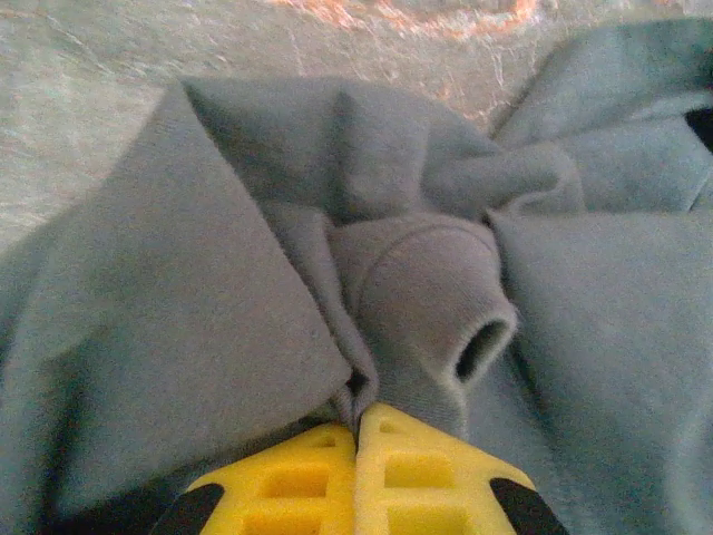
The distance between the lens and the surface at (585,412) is 11.5 cm.
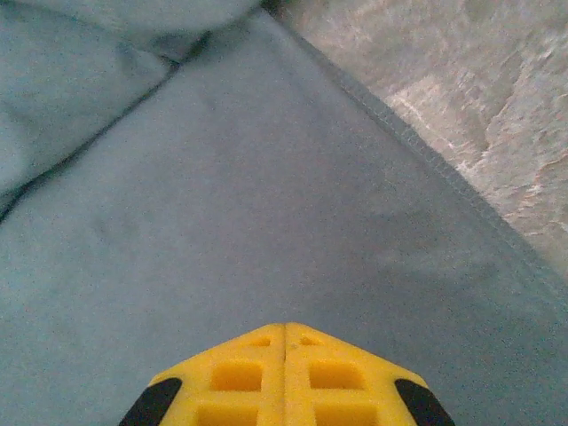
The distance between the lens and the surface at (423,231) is 12.7 cm.
